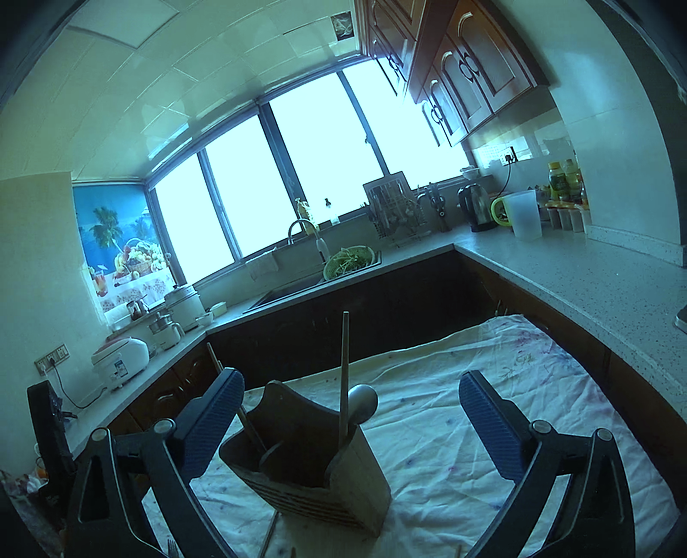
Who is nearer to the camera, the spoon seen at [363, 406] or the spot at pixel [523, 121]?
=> The spoon seen at [363, 406] and the spot at pixel [523, 121] differ in depth, and the closer of them is the spoon seen at [363, 406].
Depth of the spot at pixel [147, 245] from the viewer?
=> From where the picture was taken, the spot at pixel [147, 245] is about 179.5 cm away.
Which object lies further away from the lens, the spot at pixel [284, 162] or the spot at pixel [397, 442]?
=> Given the spot at pixel [284, 162] and the spot at pixel [397, 442], the farther one from the lens is the spot at pixel [284, 162].
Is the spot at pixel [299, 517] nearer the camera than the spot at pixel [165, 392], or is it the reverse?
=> In the depth comparison of the spot at pixel [299, 517] and the spot at pixel [165, 392], the closer one is the spot at pixel [299, 517].
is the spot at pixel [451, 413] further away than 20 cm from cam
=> yes
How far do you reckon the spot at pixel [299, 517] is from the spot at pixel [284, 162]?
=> The direct distance between the spot at pixel [299, 517] and the spot at pixel [284, 162] works out to 204.7 cm.
